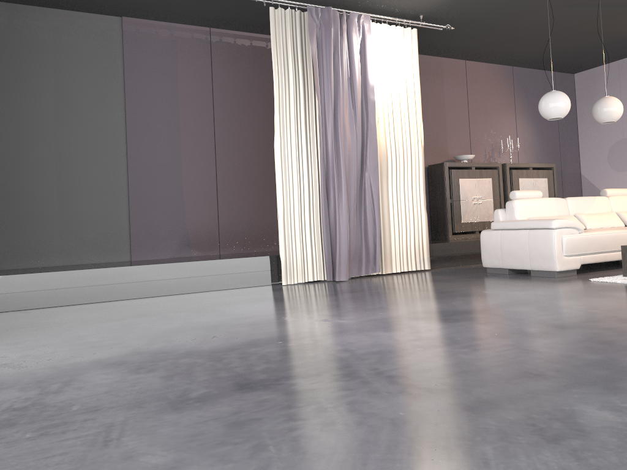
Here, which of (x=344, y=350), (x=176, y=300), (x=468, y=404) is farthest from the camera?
(x=176, y=300)

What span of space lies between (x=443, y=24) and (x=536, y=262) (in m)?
3.26

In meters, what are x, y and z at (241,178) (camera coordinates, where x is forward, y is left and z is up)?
(6.53, 0.87, 0.36)

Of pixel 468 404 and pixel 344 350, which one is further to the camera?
pixel 344 350

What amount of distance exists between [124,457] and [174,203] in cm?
492

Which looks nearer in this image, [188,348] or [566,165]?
[188,348]

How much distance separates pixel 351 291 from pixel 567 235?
81.4 inches

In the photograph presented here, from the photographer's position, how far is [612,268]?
5.53 m

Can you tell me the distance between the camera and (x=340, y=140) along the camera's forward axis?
562cm

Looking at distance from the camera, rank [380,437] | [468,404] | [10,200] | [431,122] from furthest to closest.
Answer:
1. [431,122]
2. [10,200]
3. [468,404]
4. [380,437]

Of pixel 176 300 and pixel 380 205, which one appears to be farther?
pixel 380 205

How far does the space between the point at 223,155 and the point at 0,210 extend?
2386mm

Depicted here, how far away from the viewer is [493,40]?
7.40 meters

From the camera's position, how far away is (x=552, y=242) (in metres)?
4.92

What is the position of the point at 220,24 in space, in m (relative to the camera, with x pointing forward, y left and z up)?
(6.37, 1.10, 2.16)

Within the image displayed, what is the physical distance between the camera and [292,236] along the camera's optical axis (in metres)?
5.52

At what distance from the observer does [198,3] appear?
576cm

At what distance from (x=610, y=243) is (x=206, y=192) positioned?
14.1 ft

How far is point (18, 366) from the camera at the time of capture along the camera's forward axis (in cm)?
249

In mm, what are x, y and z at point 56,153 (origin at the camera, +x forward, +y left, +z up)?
(5639, 2671, 571)

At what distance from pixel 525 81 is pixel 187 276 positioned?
6540mm

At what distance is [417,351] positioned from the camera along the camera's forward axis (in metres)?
2.39

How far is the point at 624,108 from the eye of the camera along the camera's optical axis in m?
8.63
